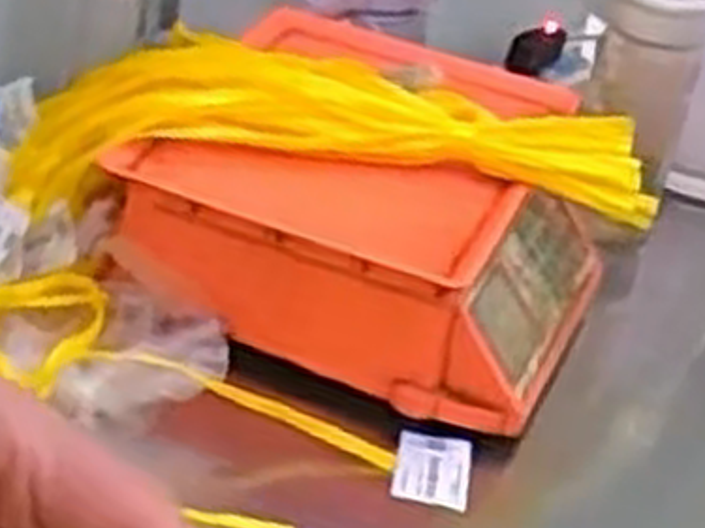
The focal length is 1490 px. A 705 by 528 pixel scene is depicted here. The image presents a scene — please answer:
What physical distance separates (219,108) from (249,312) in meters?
0.13

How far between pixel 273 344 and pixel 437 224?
5.08 inches

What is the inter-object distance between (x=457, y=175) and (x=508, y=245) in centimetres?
6.1

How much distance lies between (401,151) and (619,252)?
28.2 cm

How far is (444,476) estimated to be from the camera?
90.2 centimetres

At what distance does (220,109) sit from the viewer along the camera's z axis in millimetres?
933

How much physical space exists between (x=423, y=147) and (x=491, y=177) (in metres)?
0.05

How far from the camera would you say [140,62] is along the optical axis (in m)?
0.99

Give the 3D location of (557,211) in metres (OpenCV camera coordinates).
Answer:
(0.140, -0.037, 1.043)

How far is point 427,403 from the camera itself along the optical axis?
0.93 m

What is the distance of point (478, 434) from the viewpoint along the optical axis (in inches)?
36.45

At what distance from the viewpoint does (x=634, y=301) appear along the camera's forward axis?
1.21 m

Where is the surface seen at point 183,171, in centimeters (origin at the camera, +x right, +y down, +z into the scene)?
(-10.4, -5.6, 90.7)

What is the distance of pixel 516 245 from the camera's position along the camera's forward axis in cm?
99.1

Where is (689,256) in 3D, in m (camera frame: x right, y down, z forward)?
(0.263, -0.007, 1.212)

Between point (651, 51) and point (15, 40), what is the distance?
0.48 meters

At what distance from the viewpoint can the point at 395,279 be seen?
2.838 feet

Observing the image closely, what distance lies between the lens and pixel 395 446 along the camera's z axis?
912 mm
